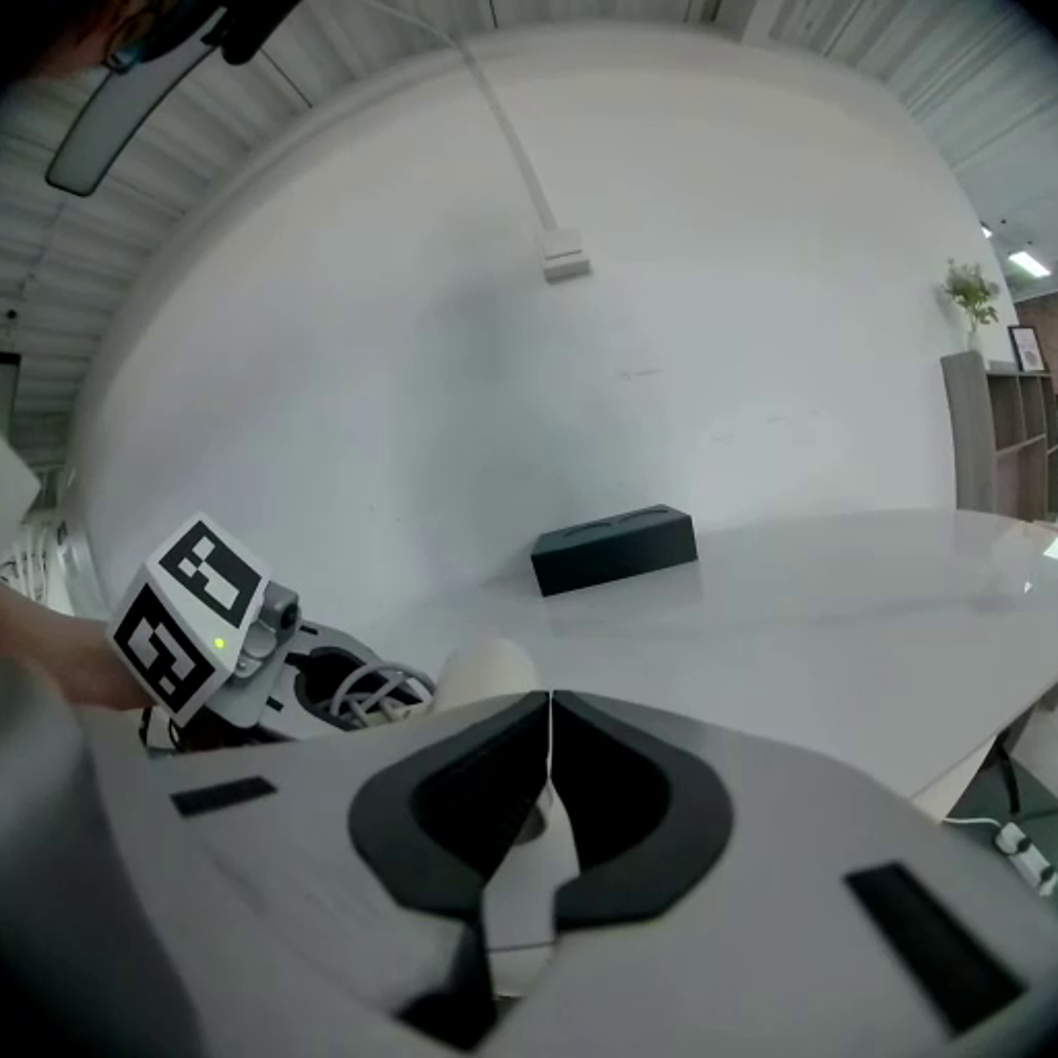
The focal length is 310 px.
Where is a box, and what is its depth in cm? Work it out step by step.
Location: (616, 548)
Endpoints: (533, 569), (693, 529)
Apparent size = √((693 - 533)² + (569 - 529)²) = 165 px
Actual size ≈ 24.2 cm
Depth = focal length · actual size / apparent size = 310 · 24.2 / 165 = 45.5 cm
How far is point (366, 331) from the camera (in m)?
0.540
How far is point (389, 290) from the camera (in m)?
0.520
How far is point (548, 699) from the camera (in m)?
0.098
